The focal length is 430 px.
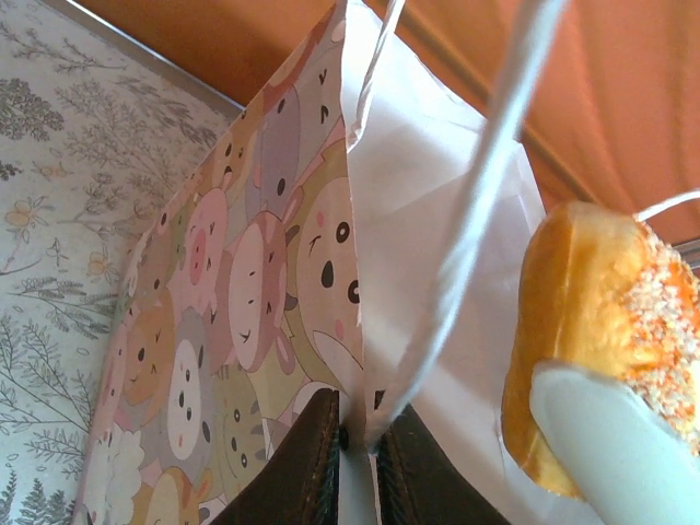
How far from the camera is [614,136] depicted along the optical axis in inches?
20.54

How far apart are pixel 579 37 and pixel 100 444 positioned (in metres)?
0.520

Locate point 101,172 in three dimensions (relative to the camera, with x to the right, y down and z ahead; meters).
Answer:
(-0.199, -0.071, 0.337)

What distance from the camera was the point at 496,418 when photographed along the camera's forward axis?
0.661 ft

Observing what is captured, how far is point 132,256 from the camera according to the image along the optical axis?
304mm

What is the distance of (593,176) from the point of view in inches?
23.07

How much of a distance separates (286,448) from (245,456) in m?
0.079

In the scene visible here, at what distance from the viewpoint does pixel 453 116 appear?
0.617 feet

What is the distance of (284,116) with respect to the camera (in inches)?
6.24

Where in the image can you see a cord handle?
(481, 197)

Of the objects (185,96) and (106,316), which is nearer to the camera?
(106,316)

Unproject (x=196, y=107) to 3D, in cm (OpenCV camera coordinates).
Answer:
(-15.4, -15.3, 42.3)

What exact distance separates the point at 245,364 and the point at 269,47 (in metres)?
0.385

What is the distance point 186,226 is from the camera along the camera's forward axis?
219 mm

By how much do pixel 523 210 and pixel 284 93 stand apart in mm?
125

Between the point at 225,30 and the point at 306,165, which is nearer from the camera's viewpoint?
the point at 306,165

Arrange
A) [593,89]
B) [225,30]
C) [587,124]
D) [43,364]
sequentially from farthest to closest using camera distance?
[587,124], [593,89], [225,30], [43,364]

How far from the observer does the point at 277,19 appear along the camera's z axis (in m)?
0.406
